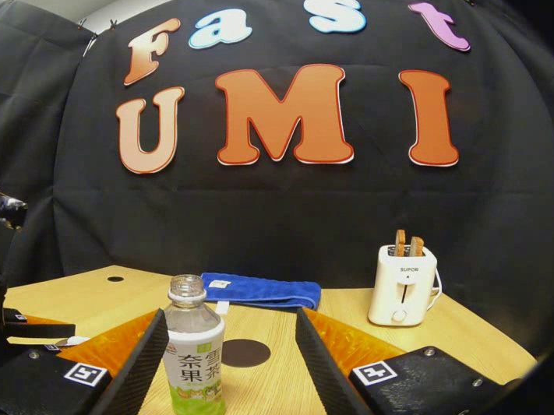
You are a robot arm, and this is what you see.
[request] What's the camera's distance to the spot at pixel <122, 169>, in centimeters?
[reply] The camera is 69 cm from the spot at pixel <122, 169>.
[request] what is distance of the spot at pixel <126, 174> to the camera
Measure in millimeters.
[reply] Looks like 689 mm.
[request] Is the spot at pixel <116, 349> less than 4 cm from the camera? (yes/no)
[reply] no
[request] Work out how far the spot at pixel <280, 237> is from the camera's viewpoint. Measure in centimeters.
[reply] Roughly 61 cm from the viewpoint.
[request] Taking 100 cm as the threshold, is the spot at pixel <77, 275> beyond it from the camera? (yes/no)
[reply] no
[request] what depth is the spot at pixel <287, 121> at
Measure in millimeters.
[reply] It's about 572 mm away.
